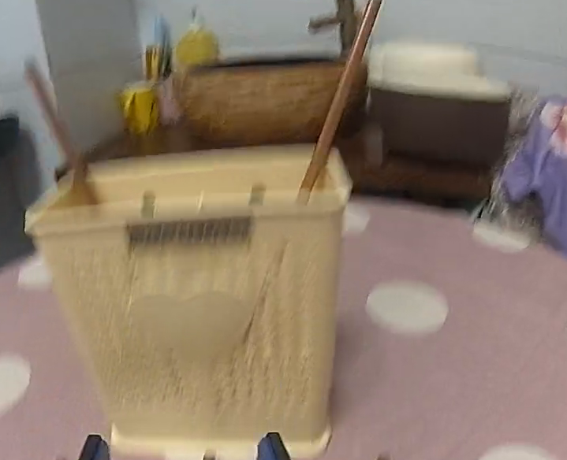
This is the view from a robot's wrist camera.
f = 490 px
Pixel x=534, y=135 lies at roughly 71.4 centimetres from the camera.
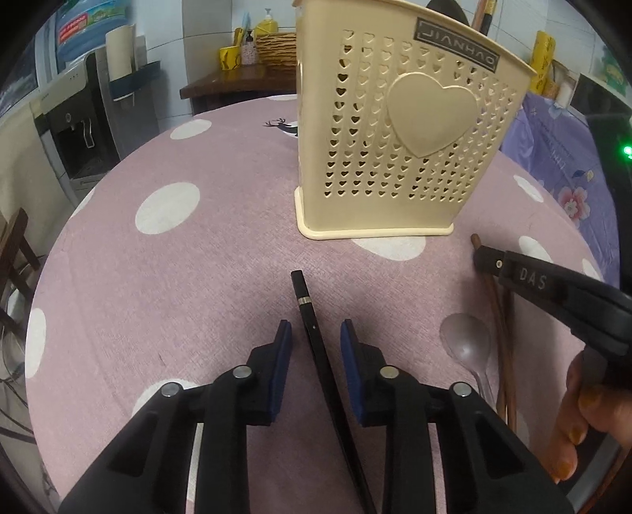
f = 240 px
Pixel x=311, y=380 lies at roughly 11.3 centimetres from the camera.
